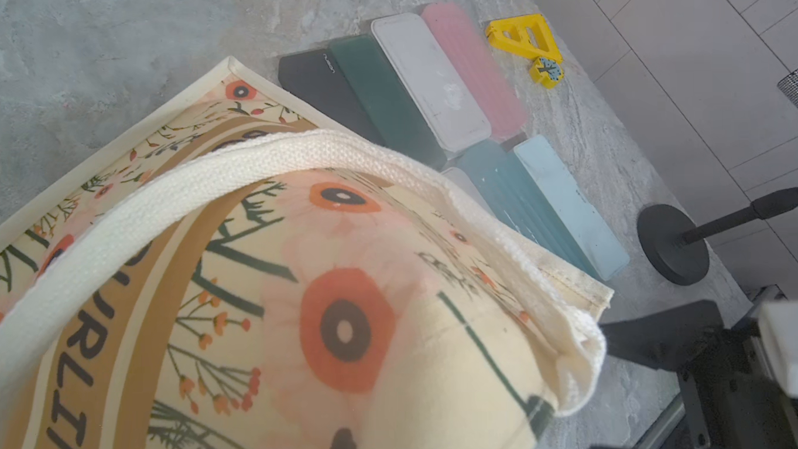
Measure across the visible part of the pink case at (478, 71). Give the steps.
Physical size ≈ 22.0 cm
Edge pixels: (439, 3), (514, 134)
Apparent size = sqrt((514 - 439)^2 + (134 - 3)^2) = 151 px
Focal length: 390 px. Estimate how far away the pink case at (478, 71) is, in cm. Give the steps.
Distance from the camera = focal length * physical size / apparent size = 390 * 22.0 / 151 = 56.8 cm
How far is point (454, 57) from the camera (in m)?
0.55
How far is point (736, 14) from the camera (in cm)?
57.7
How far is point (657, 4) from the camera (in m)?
0.65
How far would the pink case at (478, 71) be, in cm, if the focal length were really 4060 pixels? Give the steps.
Distance from the camera = focal length * physical size / apparent size = 4060 * 22.0 / 151 = 591.5 cm
